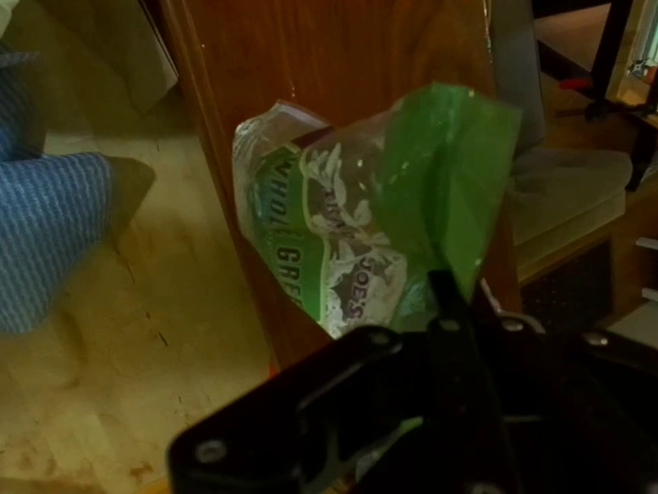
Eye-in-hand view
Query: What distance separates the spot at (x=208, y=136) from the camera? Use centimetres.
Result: 36.8
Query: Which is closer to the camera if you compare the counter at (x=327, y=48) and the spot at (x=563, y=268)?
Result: counter at (x=327, y=48)
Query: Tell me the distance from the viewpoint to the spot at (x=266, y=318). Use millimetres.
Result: 419
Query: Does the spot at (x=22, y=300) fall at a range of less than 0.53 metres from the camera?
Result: Yes.
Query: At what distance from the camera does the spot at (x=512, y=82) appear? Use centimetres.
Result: 134.5
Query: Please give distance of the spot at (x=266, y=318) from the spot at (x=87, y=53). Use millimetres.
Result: 275
